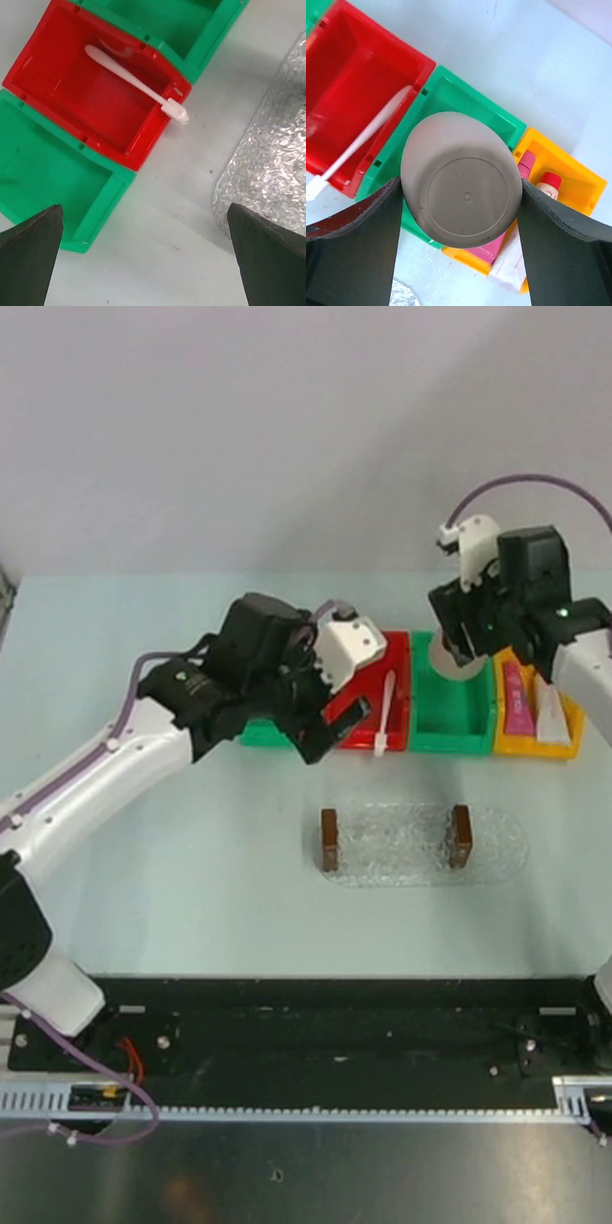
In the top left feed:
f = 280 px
Between the red bin at pixel (70, 83) and the white toothbrush at pixel (135, 80), the end-of-arm tool is nearest to the white toothbrush.
Along the gripper's pointing direction, the green bin at pixel (22, 163) lies ahead of the fingertips by 0.186 m.
The left-right offset of the green bin at pixel (22, 163) with respect to the end effector is 0.177 m to the left.
